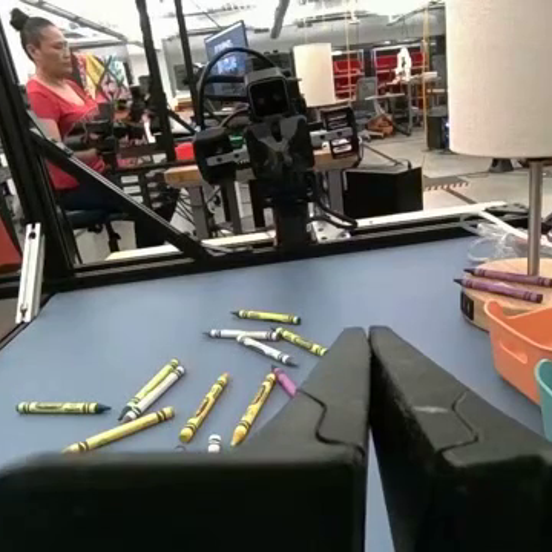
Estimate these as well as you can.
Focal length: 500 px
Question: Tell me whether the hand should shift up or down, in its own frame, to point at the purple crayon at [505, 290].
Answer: Down.

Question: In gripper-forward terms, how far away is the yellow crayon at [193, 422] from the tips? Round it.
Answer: 23 cm.

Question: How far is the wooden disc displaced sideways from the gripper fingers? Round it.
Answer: Right by 14 cm.

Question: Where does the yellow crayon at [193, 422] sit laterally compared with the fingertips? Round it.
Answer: Left by 11 cm.

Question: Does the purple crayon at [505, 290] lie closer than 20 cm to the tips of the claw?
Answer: No.

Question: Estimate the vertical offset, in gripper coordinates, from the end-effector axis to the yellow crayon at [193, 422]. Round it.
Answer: Down by 19 cm.

